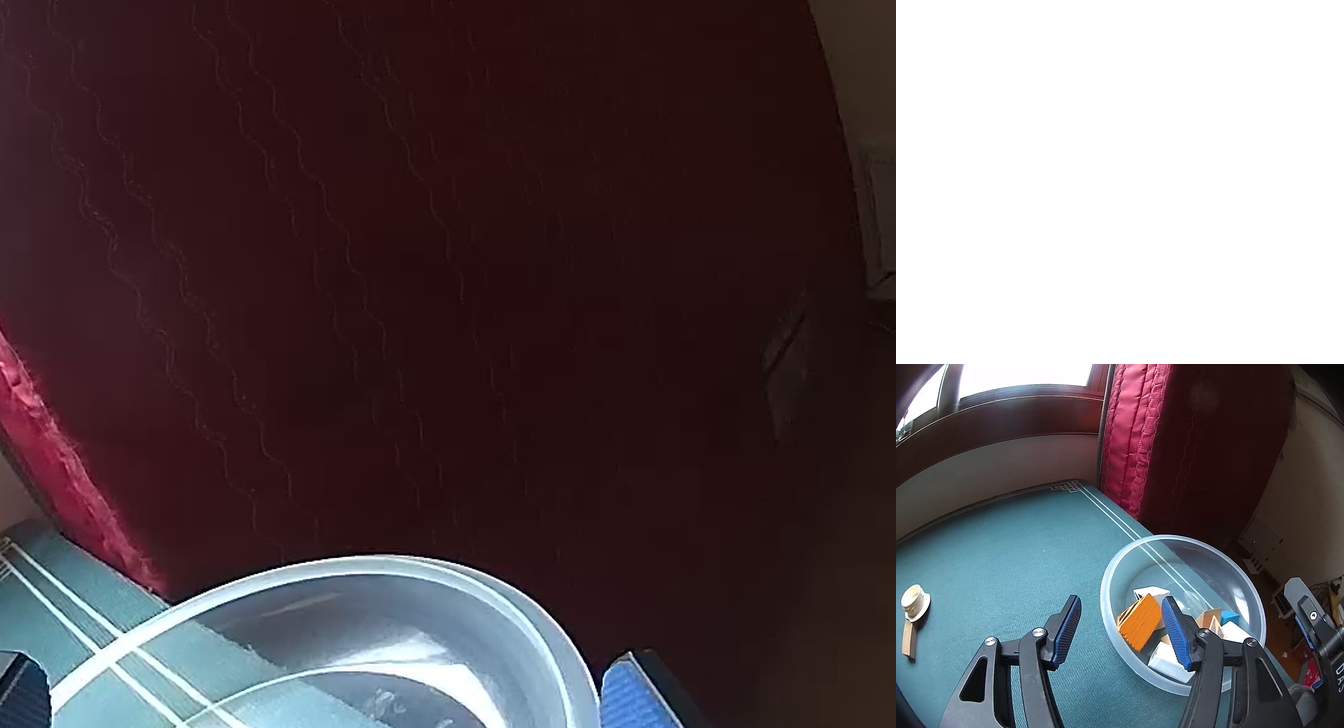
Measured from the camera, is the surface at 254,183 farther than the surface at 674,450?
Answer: nope
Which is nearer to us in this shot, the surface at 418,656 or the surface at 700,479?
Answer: the surface at 418,656
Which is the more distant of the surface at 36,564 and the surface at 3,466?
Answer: the surface at 3,466
